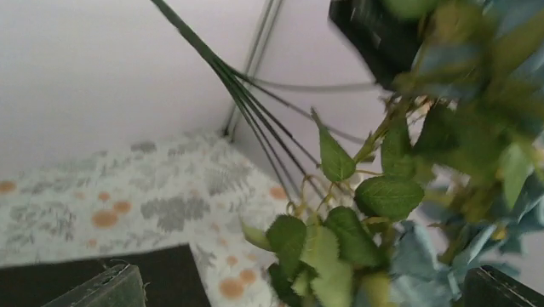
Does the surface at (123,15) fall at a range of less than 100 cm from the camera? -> yes
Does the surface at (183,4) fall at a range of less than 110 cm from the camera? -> yes
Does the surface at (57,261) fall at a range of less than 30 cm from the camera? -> no
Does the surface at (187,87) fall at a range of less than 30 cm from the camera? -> no
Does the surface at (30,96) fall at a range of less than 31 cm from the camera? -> no
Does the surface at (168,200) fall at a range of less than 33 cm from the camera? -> no
